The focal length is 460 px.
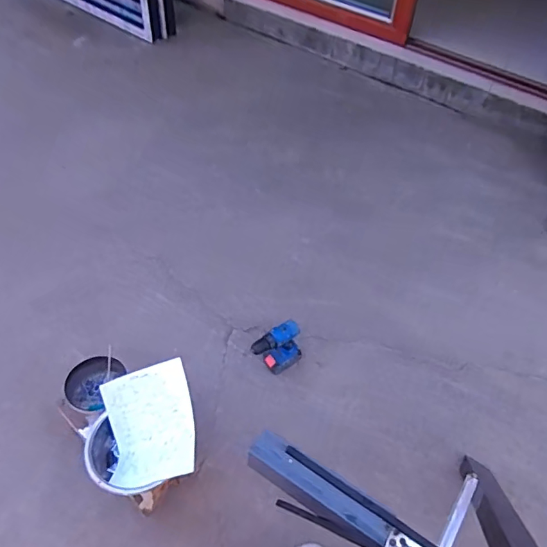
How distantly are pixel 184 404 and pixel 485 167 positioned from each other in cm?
185.6

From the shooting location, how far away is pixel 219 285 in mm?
1812

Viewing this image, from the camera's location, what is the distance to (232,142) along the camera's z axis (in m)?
2.252

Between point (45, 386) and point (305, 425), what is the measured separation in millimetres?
931

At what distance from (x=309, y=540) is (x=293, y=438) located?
0.285 metres

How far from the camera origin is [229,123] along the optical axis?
233.6 cm

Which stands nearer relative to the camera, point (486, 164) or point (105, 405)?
point (105, 405)

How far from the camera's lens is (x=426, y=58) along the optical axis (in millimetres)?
2483

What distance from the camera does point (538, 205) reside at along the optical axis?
2.034 meters

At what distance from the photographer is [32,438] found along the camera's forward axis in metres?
1.546

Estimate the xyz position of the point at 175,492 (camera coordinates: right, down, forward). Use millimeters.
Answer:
(-297, 664, 1387)

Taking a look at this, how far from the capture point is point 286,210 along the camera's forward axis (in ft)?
6.666

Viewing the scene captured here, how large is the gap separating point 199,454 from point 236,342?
387 mm

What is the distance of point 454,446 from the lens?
143.3 centimetres

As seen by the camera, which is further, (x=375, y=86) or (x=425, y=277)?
(x=375, y=86)

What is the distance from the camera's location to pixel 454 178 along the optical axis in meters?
2.212

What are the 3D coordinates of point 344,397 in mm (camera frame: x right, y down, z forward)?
(237, 415, 1525)

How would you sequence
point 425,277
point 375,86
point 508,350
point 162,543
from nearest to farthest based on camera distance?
point 162,543
point 508,350
point 425,277
point 375,86

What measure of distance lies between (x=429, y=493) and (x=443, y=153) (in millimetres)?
1627

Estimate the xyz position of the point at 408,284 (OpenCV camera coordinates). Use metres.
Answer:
(0.550, 0.043, 1.858)

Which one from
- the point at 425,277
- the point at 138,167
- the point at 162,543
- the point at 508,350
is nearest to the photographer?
the point at 162,543

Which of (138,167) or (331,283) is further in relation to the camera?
(138,167)

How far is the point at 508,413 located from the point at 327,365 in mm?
613
